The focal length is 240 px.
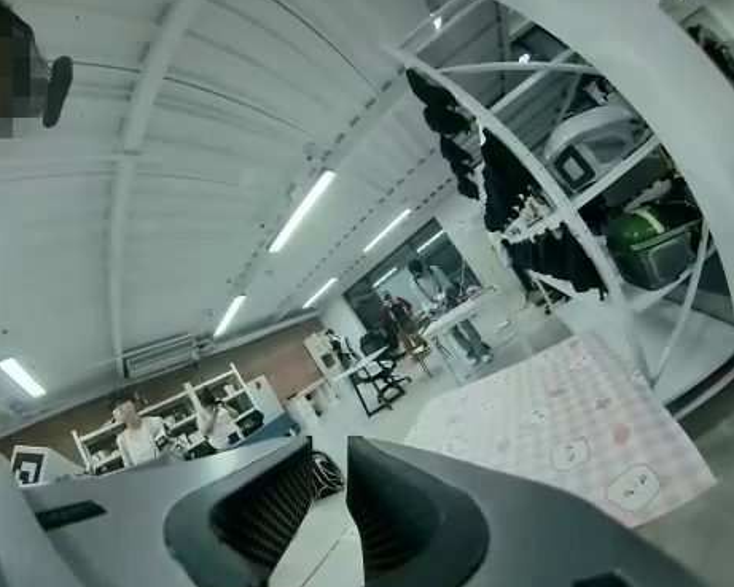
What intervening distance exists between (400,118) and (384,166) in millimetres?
843

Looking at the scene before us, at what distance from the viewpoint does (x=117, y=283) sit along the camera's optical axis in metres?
1.582

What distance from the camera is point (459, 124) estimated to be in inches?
40.56

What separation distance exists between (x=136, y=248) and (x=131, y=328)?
1.664 m

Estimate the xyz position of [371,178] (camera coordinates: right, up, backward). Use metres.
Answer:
(0.106, 1.793, -3.653)

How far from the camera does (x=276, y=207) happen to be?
2821 mm

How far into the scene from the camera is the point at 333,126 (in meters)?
2.280

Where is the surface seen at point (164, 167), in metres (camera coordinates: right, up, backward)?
(-1.548, 1.065, -1.418)

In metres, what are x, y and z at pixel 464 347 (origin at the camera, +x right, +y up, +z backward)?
(1.235, -0.658, -2.938)

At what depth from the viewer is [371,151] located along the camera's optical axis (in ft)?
10.020

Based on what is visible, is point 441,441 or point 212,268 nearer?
point 441,441

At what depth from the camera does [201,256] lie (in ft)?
8.465

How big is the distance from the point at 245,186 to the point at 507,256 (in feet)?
9.978

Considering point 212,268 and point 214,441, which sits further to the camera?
point 212,268

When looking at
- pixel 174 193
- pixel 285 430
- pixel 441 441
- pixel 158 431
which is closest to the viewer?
pixel 441 441

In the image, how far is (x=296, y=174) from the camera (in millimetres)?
2570

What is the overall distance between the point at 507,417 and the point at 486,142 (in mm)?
906

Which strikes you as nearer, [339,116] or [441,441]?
[441,441]

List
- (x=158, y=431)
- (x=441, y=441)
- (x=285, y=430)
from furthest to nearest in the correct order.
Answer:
1. (x=285, y=430)
2. (x=158, y=431)
3. (x=441, y=441)

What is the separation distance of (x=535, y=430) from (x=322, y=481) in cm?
199.9

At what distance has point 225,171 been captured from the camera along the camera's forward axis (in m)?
1.885

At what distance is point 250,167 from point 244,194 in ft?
1.132

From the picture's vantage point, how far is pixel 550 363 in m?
0.666
